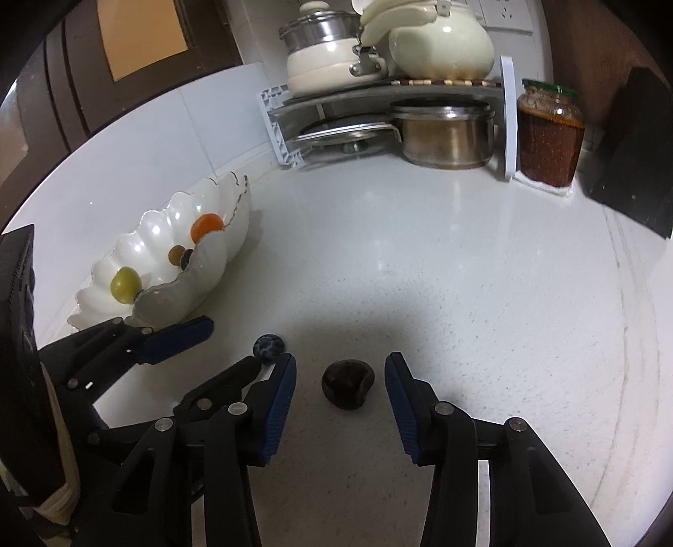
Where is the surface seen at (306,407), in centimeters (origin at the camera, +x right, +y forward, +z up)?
(-2.1, 14.4, -7.2)

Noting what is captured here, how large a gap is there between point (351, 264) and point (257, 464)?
0.599 ft

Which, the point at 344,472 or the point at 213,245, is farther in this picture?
the point at 213,245

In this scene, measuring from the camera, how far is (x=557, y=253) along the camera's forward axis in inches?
6.85

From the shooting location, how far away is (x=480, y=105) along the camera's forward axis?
248 millimetres

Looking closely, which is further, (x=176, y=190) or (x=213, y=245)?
(x=176, y=190)

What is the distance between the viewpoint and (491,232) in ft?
0.696

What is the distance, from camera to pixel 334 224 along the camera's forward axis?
0.276 metres

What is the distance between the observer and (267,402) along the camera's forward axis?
80 millimetres

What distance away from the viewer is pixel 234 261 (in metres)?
0.275

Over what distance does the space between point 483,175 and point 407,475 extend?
0.356 metres

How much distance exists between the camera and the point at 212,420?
66 mm

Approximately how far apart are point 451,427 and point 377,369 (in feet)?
0.289

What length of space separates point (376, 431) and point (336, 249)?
167 mm

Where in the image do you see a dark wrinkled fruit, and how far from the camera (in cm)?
[347, 389], 12.6 cm

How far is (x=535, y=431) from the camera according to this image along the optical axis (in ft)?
0.314

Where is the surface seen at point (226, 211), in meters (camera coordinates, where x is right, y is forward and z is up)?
(-0.148, 0.306, 0.101)

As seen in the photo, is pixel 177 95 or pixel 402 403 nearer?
pixel 402 403
